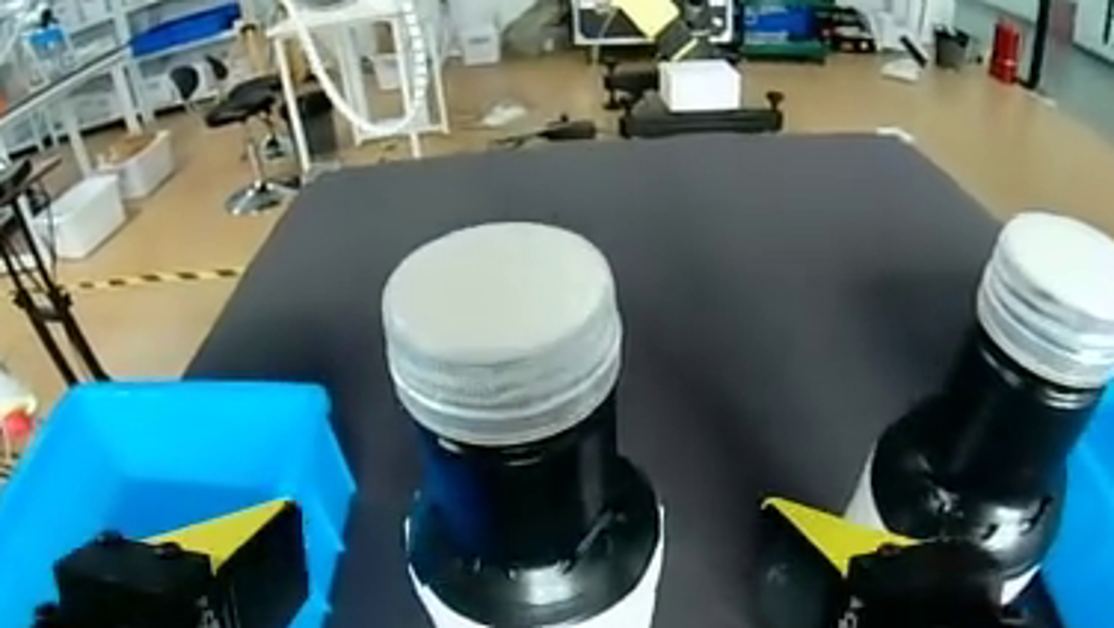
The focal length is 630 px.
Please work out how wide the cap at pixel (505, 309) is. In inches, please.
Approx. 1.4in
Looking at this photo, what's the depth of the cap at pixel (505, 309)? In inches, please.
Approx. 3.8in
